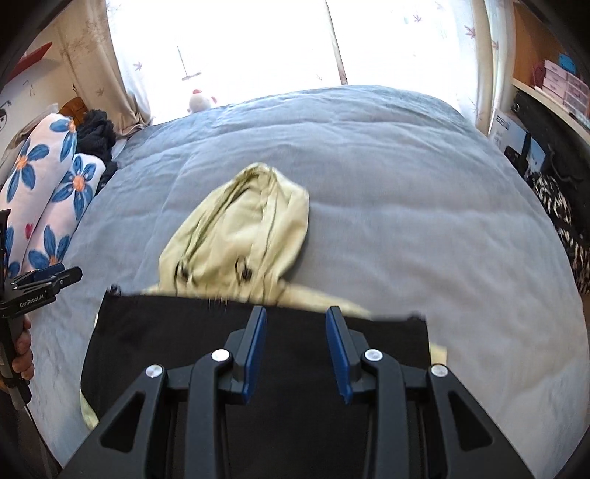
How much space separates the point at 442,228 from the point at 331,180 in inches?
8.95

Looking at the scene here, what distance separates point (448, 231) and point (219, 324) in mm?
389

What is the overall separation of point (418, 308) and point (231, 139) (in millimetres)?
629

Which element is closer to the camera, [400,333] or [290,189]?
[400,333]

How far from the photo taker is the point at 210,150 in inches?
22.92

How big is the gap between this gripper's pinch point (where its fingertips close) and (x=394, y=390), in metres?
0.079

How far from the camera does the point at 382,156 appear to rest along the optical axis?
44.8 centimetres

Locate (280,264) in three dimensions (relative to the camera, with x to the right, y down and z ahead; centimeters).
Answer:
(-2.0, 1.5, 30.7)

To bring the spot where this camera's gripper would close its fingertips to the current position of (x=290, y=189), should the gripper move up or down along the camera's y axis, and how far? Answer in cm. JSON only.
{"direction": "up", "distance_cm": 14.4}

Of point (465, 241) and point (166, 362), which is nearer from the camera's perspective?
point (166, 362)

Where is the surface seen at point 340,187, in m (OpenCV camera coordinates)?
(0.085, -0.125, 0.410)

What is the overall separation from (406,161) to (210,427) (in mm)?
535

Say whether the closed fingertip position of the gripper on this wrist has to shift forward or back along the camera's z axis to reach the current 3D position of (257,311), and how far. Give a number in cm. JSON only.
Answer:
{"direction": "back", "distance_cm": 2.0}

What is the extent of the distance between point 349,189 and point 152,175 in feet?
1.921

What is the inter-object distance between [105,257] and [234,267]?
1.343 ft

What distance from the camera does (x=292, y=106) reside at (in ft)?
2.251

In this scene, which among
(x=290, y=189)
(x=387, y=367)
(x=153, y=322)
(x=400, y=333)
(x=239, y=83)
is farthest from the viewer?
(x=239, y=83)

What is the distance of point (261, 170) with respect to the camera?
43.6 centimetres

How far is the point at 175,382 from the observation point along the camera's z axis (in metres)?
0.065

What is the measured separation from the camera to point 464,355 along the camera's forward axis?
0.214 m

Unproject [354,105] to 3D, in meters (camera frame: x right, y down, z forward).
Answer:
(0.198, -0.495, 0.623)

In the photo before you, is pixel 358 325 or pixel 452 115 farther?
pixel 452 115

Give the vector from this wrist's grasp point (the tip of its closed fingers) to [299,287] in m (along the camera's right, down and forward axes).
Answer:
(0.005, 0.010, 0.179)

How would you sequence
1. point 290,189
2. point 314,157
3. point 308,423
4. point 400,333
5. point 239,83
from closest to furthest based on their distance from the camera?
point 308,423 < point 400,333 < point 290,189 < point 314,157 < point 239,83

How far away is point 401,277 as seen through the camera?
0.969 ft

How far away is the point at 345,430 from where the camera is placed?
184mm

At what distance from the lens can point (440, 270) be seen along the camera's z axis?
290mm
